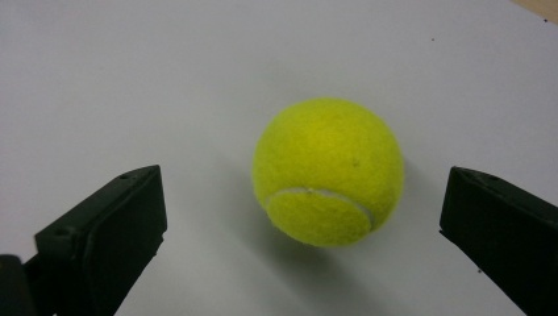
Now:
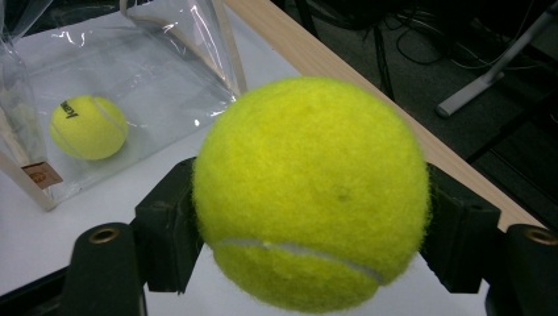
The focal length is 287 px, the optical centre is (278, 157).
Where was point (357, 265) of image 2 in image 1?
on the gripper
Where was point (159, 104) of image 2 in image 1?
out of view
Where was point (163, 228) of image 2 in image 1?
on the gripper
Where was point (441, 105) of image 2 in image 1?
out of view
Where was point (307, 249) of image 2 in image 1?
moved
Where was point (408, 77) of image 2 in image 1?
out of view
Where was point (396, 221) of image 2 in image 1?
moved
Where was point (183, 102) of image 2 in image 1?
out of view
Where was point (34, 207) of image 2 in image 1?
out of view
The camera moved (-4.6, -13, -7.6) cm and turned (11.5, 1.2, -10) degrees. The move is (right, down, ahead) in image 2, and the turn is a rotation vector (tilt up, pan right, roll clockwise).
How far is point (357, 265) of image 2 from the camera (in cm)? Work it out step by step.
In image 1: it moves with the camera, so can't triangulate
Depth ≈ 6.0 cm
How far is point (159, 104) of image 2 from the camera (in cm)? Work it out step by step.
In image 1: out of view, so can't triangulate
Depth ≈ 36.3 cm
